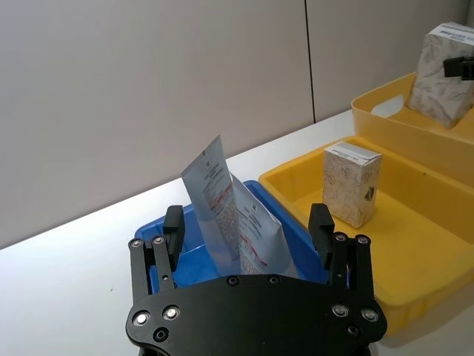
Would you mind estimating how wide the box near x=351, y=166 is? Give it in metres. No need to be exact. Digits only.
0.06
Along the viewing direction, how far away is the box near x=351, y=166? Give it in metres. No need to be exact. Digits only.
0.34
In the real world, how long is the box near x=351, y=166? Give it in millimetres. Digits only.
101
